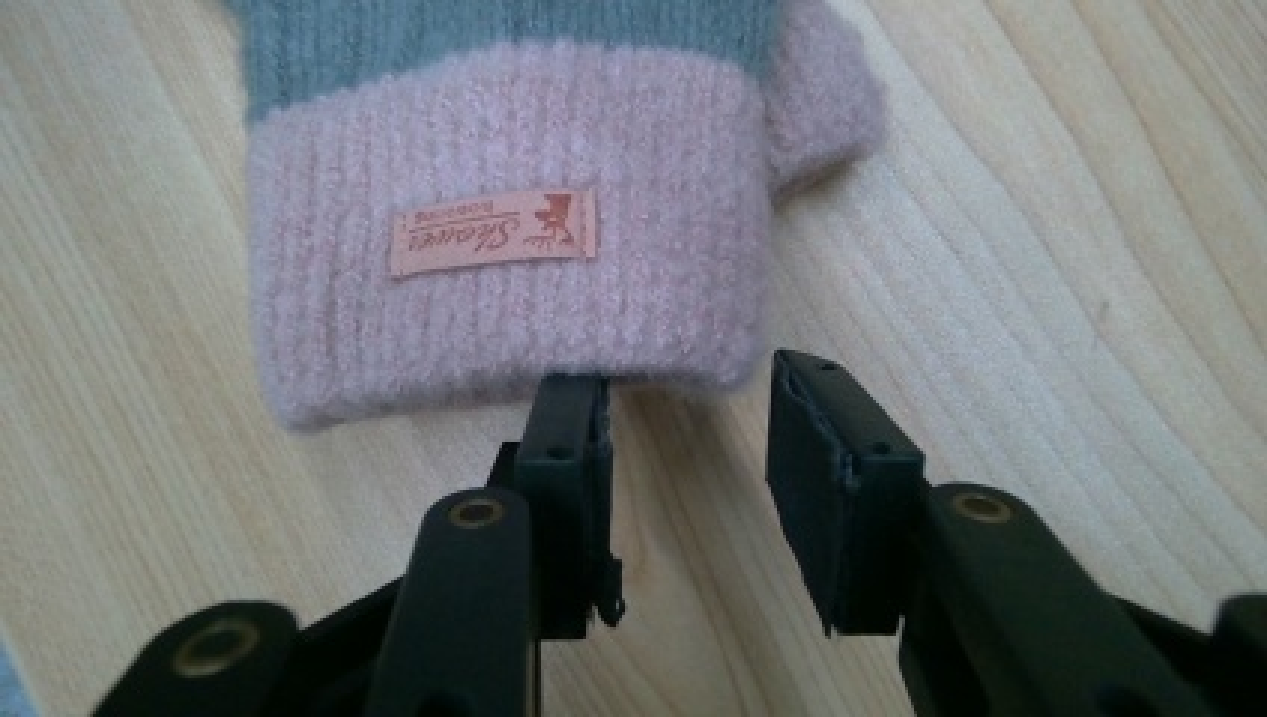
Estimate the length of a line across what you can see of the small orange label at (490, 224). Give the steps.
True span ~ 1.0 cm
Opposite edges: (488, 198), (494, 260)
Apparent span = sqrt((494 - 488)**2 + (260 - 198)**2) = 62 px
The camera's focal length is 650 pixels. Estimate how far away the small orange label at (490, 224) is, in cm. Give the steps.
Distance from the camera = focal length * true span / apparent span = 650 * 1.0 / 62 = 10.5 cm
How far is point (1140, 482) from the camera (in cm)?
12.2
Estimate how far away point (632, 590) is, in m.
0.125
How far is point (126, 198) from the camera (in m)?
0.134
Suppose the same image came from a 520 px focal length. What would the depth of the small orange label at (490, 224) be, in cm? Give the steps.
Distance from the camera = focal length * true span / apparent span = 520 * 1.0 / 62 = 8.4 cm
